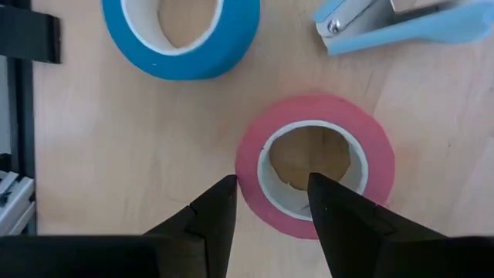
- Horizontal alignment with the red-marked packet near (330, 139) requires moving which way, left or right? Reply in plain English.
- I don't see the red-marked packet anywhere in the frame.
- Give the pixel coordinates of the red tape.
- (316, 165)
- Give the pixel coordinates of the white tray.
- I can't spot any white tray.
